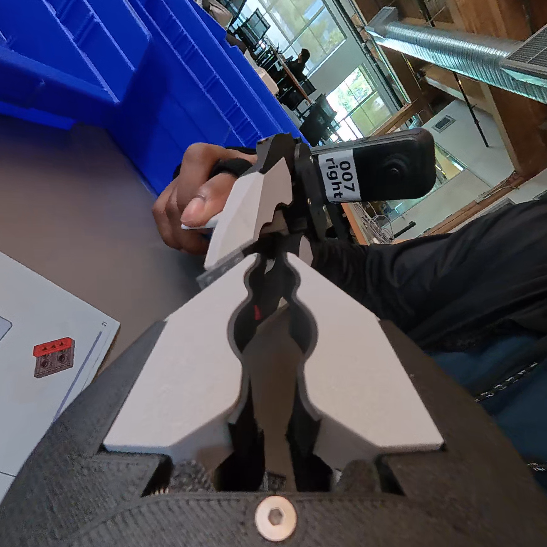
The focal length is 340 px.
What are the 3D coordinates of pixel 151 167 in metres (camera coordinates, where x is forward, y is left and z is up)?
(0.328, 0.117, 0.101)

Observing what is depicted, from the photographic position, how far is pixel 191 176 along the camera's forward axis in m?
0.209

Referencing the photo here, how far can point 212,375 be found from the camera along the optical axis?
7.8 centimetres

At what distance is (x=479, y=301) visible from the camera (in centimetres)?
35.0

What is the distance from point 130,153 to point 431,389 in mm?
341

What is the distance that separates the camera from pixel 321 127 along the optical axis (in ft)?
9.323

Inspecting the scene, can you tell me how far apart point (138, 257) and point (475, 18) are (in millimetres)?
5742

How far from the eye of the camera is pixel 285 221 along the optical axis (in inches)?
9.62

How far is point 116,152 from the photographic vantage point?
32.4cm

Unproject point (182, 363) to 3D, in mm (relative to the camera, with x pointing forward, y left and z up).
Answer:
(81, 22, -22)

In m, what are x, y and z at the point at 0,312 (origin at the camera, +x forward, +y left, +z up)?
(0.162, 0.132, -0.019)

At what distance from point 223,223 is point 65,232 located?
0.131 m

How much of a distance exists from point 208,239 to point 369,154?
13.0 cm

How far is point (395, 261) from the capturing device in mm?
445

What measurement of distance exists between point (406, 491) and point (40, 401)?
0.163 m

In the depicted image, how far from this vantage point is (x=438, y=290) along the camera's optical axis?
394 mm

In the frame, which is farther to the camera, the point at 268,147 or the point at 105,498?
the point at 268,147

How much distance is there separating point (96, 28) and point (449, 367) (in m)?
0.434

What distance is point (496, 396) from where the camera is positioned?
0.299 m
